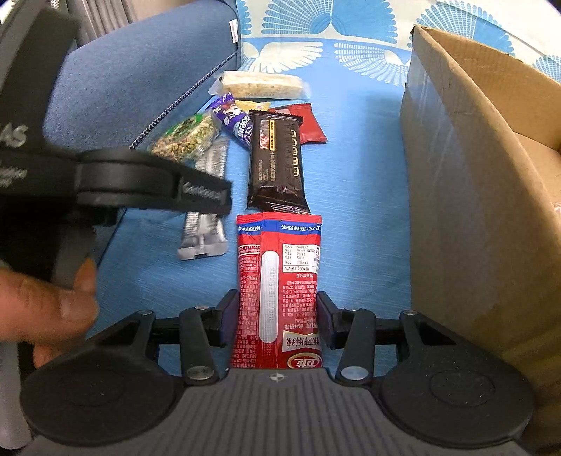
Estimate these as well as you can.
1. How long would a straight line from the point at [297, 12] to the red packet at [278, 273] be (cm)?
Estimated: 53.2 centimeters.
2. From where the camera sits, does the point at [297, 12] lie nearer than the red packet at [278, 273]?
No
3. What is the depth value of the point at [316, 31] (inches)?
Its depth is about 16.2 inches.
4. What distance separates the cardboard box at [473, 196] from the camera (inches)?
Its depth is about 3.6 inches.
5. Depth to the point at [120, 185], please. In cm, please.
Maybe 9.0 centimeters.
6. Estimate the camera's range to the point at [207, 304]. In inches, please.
About 7.0 inches from the camera.
